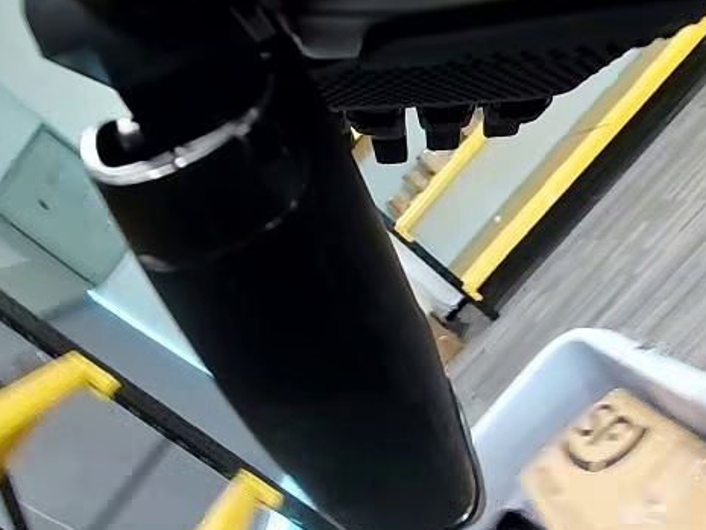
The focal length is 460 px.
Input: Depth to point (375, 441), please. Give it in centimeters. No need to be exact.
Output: About 7cm.
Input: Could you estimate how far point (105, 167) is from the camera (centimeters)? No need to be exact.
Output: Estimated at 5cm.
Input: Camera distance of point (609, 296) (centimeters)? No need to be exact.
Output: The camera is 125cm from point (609, 296).
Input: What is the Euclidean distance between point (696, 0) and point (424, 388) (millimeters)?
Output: That's roughly 61mm.
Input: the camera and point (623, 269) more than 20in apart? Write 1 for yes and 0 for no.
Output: 1
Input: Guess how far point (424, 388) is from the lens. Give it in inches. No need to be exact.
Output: Approximately 3in.
